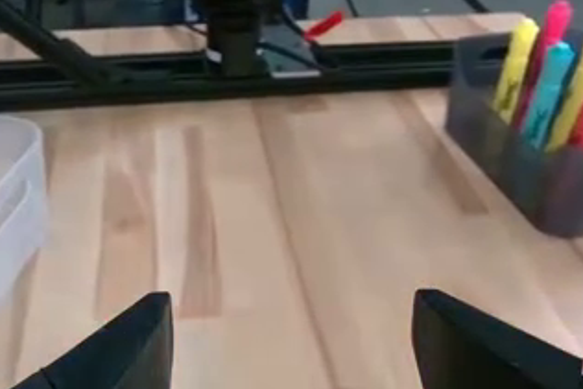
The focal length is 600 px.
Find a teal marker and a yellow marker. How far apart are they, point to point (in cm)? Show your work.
Teal marker: pixel (558, 58), depth ≈ 43.0 cm
Yellow marker: pixel (524, 32), depth ≈ 46.5 cm
Gap in the image plane ≈ 3.1 cm
Depth gap = 46.5 - 43.0 = 3.5 cm
Straight-line distance = sqrt(gap in the image plane^2 + depth gap^2) = sqrt(3.1^2 + 3.5^2) = 4.7 cm
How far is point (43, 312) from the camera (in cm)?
39.5
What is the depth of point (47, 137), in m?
0.556
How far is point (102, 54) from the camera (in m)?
0.663
